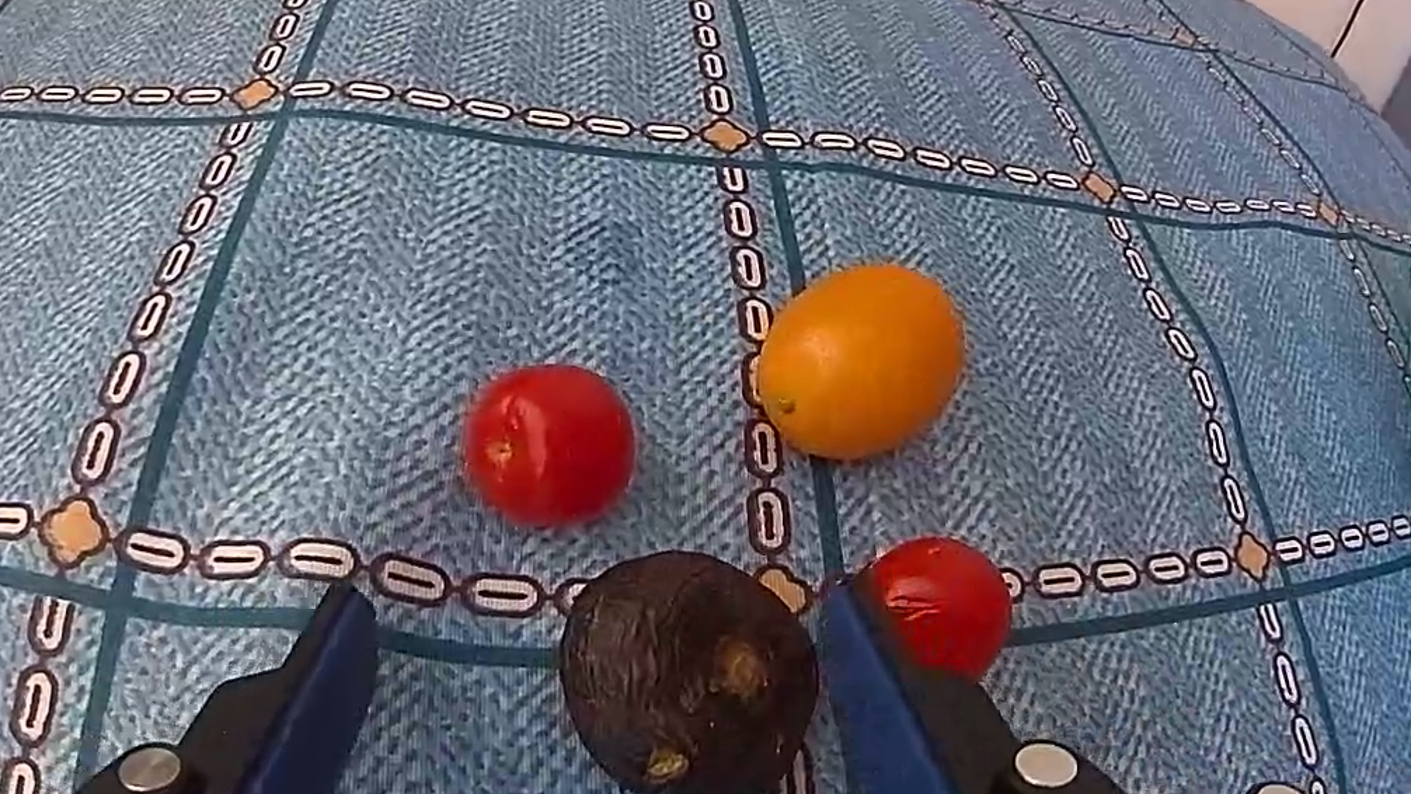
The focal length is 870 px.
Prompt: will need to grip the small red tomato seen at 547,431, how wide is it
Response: The width across the small red tomato seen at 547,431 works out to 2.8 centimetres.

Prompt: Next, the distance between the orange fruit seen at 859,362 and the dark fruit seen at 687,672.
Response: The vector from the orange fruit seen at 859,362 to the dark fruit seen at 687,672 has a length of 6.6 centimetres.

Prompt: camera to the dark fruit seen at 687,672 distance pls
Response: The estimated depth of the dark fruit seen at 687,672 from the camera is 11.3 centimetres.

